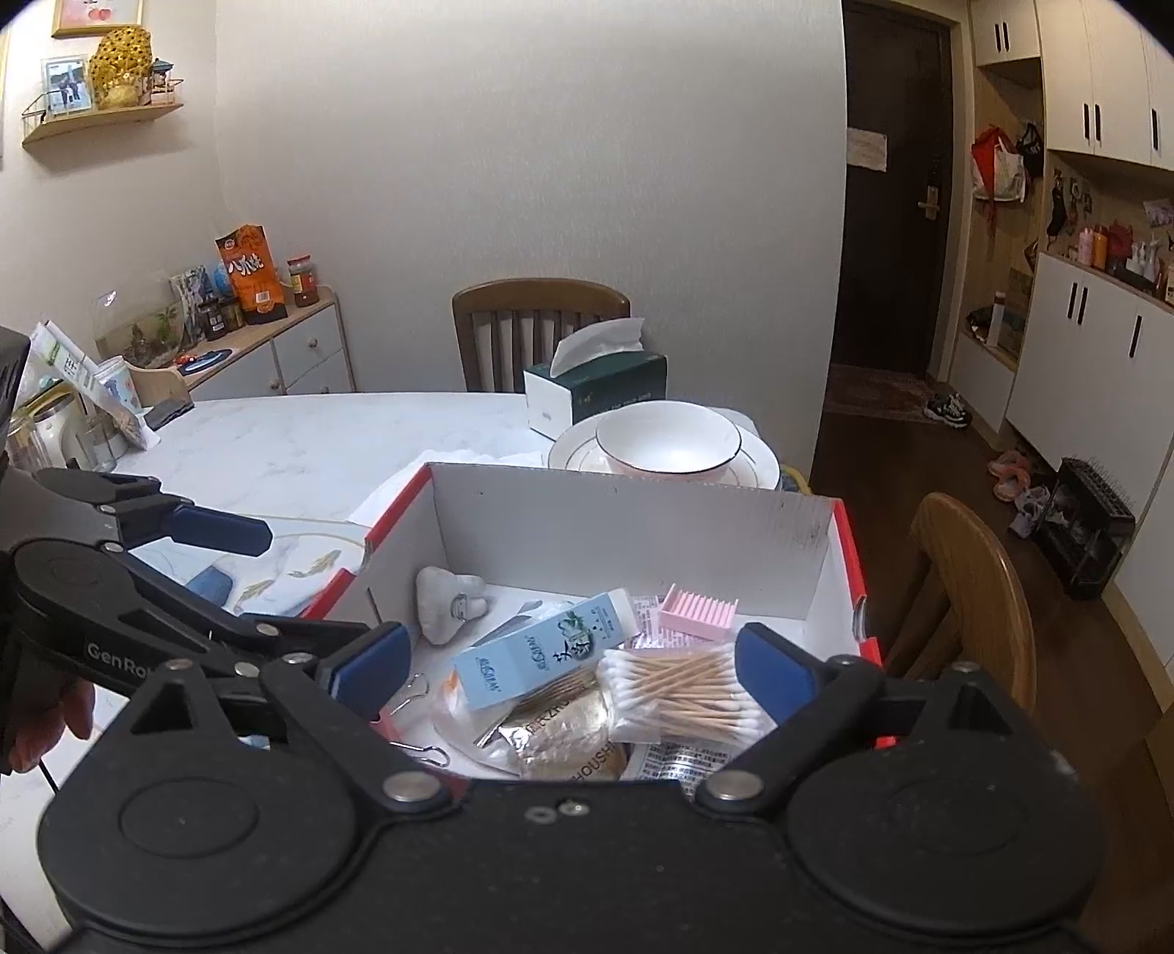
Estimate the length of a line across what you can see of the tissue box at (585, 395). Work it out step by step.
Actual span ≈ 16.3 cm
Opposite edges: (528, 404), (665, 383)
Span in pixels = √((665 − 528)² + (404 − 383)²) = 139 px
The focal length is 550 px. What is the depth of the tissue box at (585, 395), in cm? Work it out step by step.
Depth = focal length × actual span / span in pixels = 550 × 16.3 / 139 = 64.5 cm
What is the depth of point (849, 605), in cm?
25.6
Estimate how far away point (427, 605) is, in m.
0.353
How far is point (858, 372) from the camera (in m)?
2.638
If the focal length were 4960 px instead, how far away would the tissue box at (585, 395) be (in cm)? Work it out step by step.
Depth = focal length × actual span / span in pixels = 4960 × 16.3 / 139 = 581.6 cm
